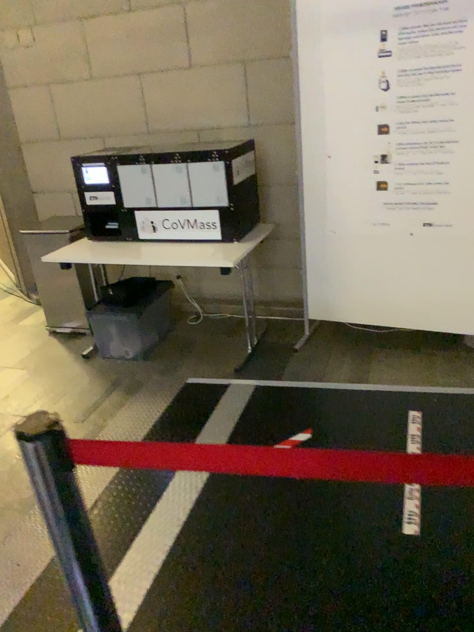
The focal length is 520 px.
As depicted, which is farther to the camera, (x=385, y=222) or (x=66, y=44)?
(x=66, y=44)

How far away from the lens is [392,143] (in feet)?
8.83

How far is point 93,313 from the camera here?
3.32m

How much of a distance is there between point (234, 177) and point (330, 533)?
2025 mm

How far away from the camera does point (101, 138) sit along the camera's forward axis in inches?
155

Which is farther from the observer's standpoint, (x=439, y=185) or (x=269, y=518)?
(x=439, y=185)

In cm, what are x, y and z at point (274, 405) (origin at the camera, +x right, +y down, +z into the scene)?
(19, 47, 257)

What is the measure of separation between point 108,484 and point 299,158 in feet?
6.90

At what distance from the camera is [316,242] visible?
311 centimetres

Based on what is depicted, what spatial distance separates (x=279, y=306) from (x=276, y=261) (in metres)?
0.36

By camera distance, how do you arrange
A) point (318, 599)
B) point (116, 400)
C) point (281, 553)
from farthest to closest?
point (116, 400) > point (281, 553) > point (318, 599)

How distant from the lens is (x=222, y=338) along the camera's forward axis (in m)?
3.48

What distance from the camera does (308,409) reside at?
2.49m

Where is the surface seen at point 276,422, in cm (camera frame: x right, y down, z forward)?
(19, 52, 241)

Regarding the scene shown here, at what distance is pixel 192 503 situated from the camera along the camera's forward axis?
201 cm

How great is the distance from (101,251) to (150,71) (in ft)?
4.63

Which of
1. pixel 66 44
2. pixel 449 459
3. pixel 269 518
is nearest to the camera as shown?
pixel 449 459

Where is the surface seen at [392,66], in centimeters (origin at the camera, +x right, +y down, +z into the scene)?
(77, -119, 256)

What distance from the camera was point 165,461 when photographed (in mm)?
795

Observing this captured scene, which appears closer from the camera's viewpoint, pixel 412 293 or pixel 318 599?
pixel 318 599

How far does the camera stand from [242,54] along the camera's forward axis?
3.40m

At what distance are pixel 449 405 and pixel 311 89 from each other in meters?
1.73

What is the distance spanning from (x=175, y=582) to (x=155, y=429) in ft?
3.02
